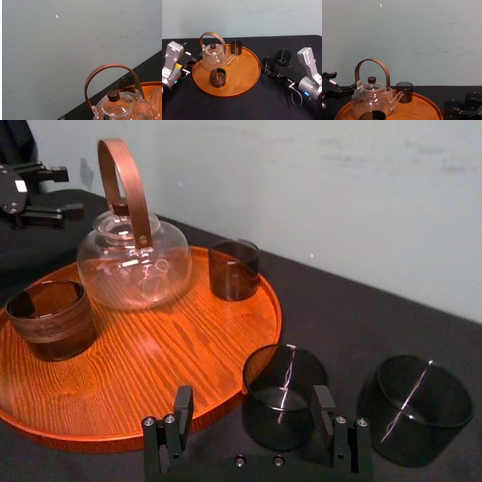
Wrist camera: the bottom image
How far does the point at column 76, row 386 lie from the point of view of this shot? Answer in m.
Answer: 0.28 metres.
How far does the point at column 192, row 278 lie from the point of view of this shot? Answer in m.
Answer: 0.44 metres.
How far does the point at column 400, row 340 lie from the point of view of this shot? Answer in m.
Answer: 0.34 metres.
